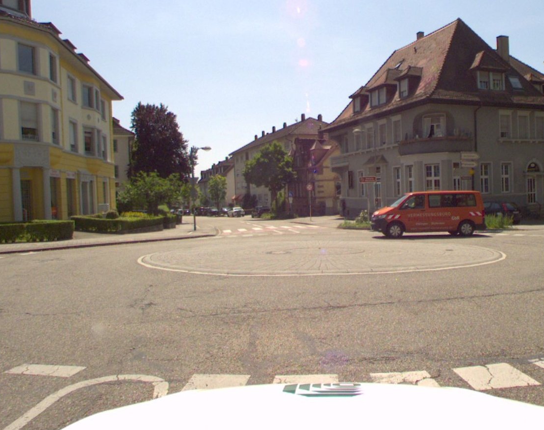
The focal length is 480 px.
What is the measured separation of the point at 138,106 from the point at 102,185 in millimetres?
19192

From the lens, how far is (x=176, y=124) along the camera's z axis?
57.0 meters

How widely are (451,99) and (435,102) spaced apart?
1.04 metres

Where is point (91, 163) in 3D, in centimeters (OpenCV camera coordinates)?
(-1304, -381, 3657)

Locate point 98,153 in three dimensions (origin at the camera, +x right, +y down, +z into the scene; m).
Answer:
(-13.08, -4.68, 37.97)

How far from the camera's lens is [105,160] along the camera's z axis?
4251 centimetres

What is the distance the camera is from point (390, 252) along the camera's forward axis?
1300cm

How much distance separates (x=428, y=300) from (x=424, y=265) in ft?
10.3

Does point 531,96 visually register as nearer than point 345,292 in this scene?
No

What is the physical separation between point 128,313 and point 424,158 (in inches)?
1101

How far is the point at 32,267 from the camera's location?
12.8 meters

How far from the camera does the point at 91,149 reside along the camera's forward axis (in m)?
36.8

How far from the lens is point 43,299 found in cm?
833

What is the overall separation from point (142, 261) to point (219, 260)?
1980mm

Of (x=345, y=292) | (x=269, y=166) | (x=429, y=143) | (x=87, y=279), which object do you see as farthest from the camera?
(x=269, y=166)

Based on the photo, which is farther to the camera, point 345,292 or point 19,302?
point 19,302

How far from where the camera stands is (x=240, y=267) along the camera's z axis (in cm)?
1040

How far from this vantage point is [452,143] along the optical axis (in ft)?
101

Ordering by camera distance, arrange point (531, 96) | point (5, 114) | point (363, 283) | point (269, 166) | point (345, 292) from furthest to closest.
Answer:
point (269, 166)
point (531, 96)
point (5, 114)
point (363, 283)
point (345, 292)

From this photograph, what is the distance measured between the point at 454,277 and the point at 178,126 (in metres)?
53.0

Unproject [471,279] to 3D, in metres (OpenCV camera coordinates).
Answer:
(3.55, 1.12, 8.15)

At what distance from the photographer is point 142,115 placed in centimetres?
5537

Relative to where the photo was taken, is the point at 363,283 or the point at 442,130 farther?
the point at 442,130
